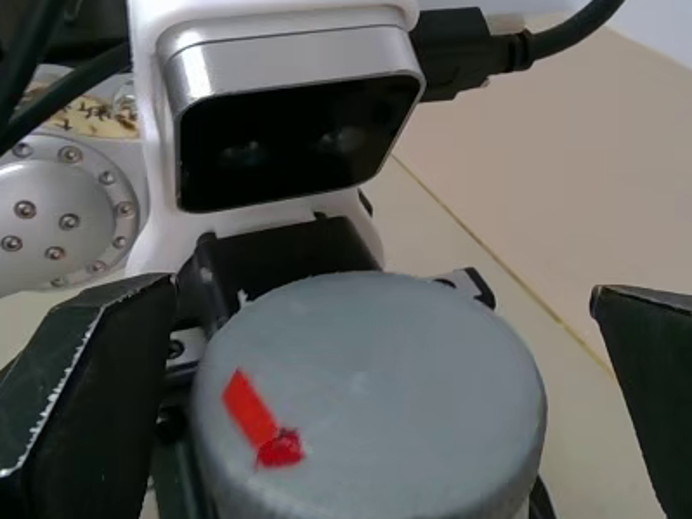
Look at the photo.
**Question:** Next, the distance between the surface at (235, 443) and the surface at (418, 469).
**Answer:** About 2.3 centimeters

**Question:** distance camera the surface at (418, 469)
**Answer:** About 8.3 centimeters

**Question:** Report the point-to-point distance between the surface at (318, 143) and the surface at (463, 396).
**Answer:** About 5.2 centimeters

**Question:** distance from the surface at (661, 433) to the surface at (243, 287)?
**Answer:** About 7.7 centimeters

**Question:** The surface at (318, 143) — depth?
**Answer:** About 12.0 centimeters

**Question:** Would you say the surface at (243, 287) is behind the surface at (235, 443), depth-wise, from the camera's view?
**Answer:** Yes

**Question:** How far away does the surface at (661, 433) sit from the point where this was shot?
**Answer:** About 8.7 centimeters

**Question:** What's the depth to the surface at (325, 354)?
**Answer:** About 9.6 centimeters

